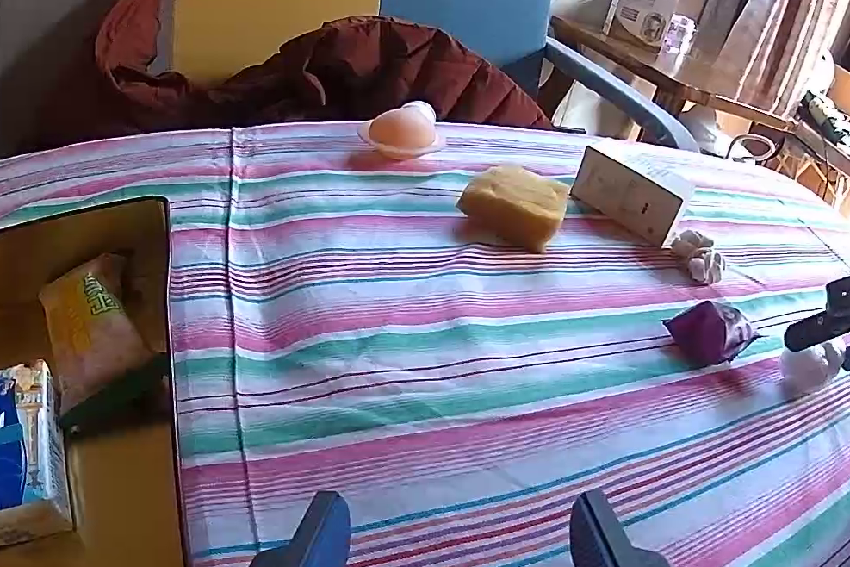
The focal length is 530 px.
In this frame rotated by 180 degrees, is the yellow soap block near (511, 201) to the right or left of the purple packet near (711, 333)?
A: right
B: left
A
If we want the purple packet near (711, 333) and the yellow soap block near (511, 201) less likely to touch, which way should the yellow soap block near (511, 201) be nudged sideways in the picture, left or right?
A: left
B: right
A
